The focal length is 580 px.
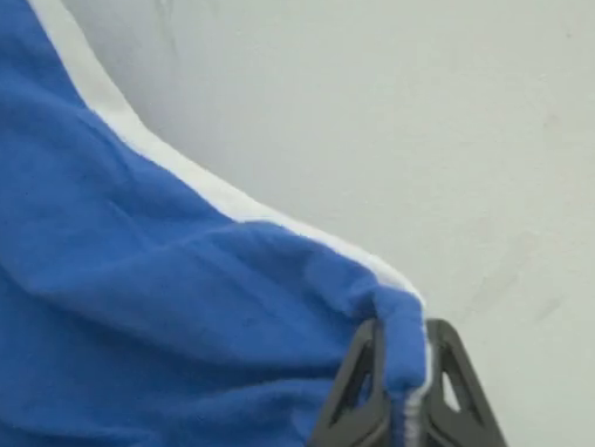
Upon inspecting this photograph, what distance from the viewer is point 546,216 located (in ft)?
0.521

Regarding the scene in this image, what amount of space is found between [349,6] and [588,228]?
4.04 inches

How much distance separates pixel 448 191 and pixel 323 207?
4.1 centimetres

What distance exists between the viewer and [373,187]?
0.182 meters

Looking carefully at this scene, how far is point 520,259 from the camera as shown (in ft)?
0.528

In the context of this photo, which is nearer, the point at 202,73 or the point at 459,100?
the point at 459,100

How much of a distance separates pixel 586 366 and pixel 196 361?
10.7cm

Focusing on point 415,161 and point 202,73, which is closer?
point 415,161

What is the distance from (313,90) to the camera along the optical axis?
0.633 feet

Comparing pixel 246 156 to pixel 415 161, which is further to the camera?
pixel 246 156

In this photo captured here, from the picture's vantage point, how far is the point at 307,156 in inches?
7.56

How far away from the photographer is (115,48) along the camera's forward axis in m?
0.229

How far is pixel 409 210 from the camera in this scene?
177 millimetres

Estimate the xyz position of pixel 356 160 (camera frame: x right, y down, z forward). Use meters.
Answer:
(0.019, -0.020, 0.185)

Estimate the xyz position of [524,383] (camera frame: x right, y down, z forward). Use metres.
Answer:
(0.065, 0.047, 0.157)

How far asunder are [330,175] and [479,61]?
0.058 metres

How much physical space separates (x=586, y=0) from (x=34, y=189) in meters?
0.169

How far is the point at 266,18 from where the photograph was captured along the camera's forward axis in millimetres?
201

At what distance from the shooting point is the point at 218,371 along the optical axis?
6.00 inches

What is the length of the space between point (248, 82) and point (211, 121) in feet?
0.061

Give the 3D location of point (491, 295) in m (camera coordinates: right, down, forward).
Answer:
(0.057, 0.021, 0.164)
